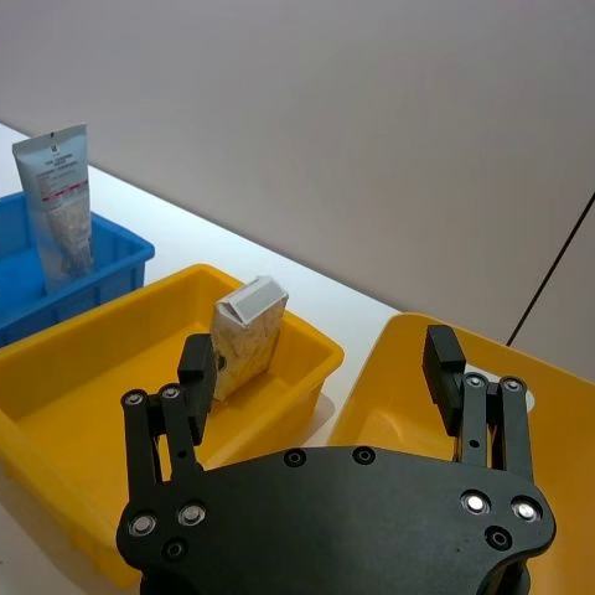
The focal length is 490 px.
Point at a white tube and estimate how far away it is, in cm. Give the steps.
Location: (58, 205)
Endpoints: (30, 216), (89, 202)
Size in pixels = √((89 − 30)² + (216 − 202)²) = 61 px
Physical size ≈ 5.2 cm
Distance = focal length × physical size ÷ size in pixels = 490 × 5.2 ÷ 61 = 41.8 cm
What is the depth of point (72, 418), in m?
0.393
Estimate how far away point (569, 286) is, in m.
0.510
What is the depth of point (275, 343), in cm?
45.3
